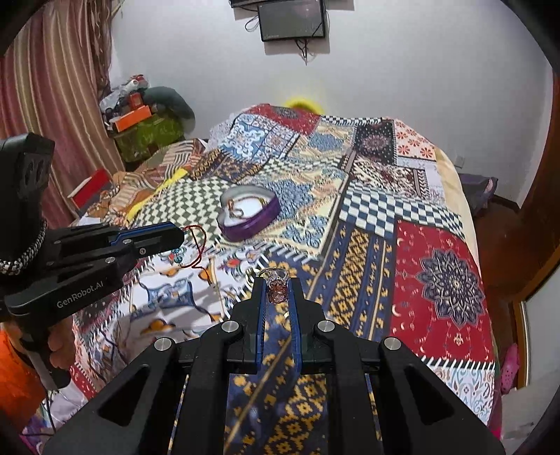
**quick q: pixel (218,265) under 0.45 m from the cam?**
yes

**Which of the two, pixel (212,187) or pixel (259,93), is further from the camera?**
pixel (259,93)

**Which object has the greater depth, pixel (450,226) or pixel (427,166)?**
pixel (427,166)

**Pixel (213,308) and pixel (368,56): which one is nearer to the camera?**
pixel (213,308)

**How far is pixel (213,308) to pixel (212,187)? Give it in m. Round it.**
0.31 m

**Distance, pixel (427,166) to pixel (450,226)? Give it in m. Round it.**
0.31 m

